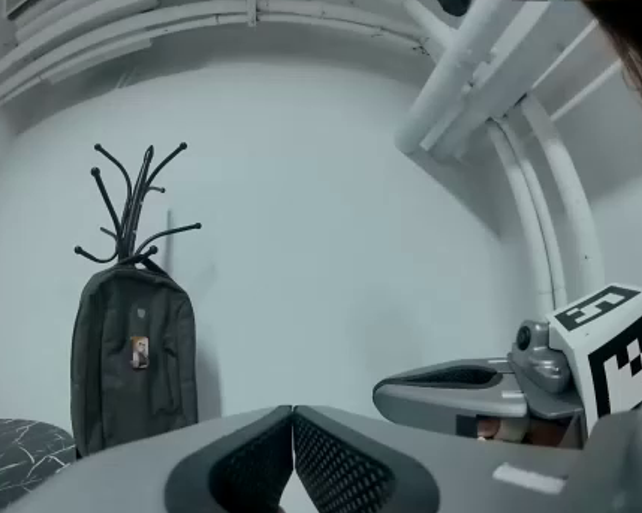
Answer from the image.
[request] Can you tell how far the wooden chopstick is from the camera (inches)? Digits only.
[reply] Not visible
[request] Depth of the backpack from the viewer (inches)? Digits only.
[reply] 13.7
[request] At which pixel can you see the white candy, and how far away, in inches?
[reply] Not in frame
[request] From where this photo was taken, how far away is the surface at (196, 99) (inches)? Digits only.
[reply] 41.9
